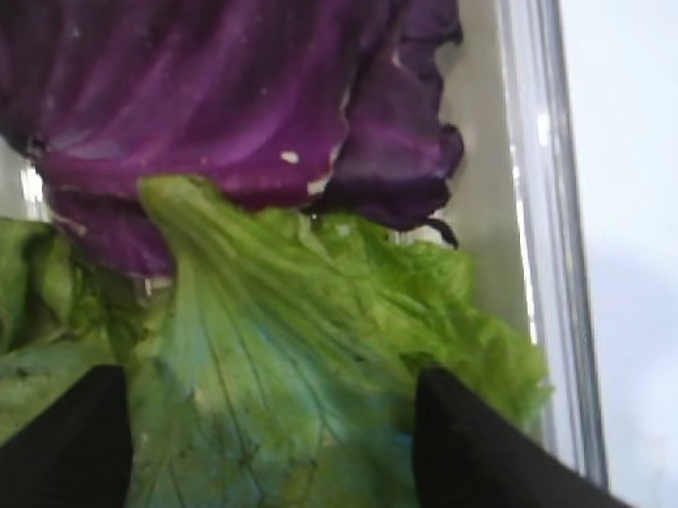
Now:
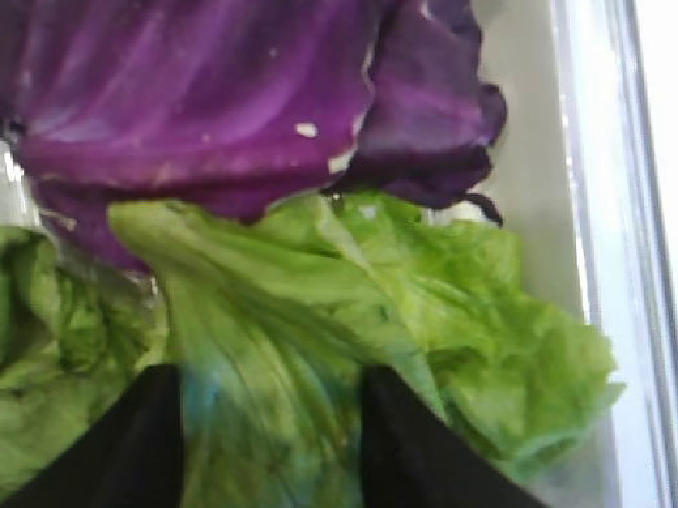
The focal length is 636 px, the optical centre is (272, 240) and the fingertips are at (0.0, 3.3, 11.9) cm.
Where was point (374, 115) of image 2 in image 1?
[348, 147]
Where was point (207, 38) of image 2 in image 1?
[208, 76]
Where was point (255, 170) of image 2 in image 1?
[244, 189]
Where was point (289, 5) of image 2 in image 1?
[280, 52]
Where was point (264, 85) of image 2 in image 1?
[255, 118]
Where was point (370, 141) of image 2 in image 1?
[344, 169]
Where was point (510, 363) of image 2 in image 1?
[460, 368]
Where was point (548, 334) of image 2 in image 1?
[491, 344]
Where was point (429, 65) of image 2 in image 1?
[397, 107]
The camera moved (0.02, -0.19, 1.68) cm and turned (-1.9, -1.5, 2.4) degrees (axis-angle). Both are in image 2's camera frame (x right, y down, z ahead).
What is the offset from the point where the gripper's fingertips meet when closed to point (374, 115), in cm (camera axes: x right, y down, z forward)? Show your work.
Same point in image 1: (348, 147)
Lens distortion: small
With the camera's turn undone = (348, 147) rotated by (1.9, 1.5, -2.4) degrees = (361, 122)
Shift in x = 361 - 374 = -13 px
Pixels from centre = 361 - 272 = 89 px
Depth = (focal length × move right - pixels from centre × move ahead) / shift = (636 × 0.02 - 89 × 1.68) / (-13) = (12.72 - 149.52) / (-13) = -136.8 / (-13) = 10.5 cm
Right of the camera = (x - centre x) × depth / focal length = (374 - 272) × 10.5 / 636 = 1.7 cm
Down from the camera = (y - centre y) × depth / focal length = (115 - 240) × 10.5 / 636 = -2.1 cm
From the fingertips = (right, down, depth) - fingertips = (1.7, -2.1, 10.5) - (0.0, 3.3, 11.9) = (1.7, -5.4, -1.4) cm
If I closed now, would that point be between the fingertips? no
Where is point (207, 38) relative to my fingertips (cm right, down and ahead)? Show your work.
Same point in image 1: (208, 76)
Lens distortion: small
With the camera's turn undone = (208, 76) rotated by (1.9, 1.5, -2.4) degrees = (217, 56)
Shift in y = 56 - 38 = 18 px
Pixels from centre = 56 - 240 = -184 px
Depth = (focal length × move down - pixels from centre × move ahead) / shift = (636 × (-0.19) - (-184) × 1.68) / 18 = (-120.84 - (-309.12)) / 18 = 188.28 / 18 = 10.5 cm
Right of the camera = (x - centre x) × depth / focal length = (207 - 272) × 10.5 / 636 = -1.1 cm
Down from the camera = (y - centre y) × depth / focal length = (38 - 240) × 10.5 / 636 = -3.3 cm
From the fingertips = (right, down, depth) - fingertips = (-1.1, -3.3, 10.5) - (0.0, 3.3, 11.9) = (-1.1, -6.6, -1.4) cm
If I closed now, would that point be between the fingertips? no
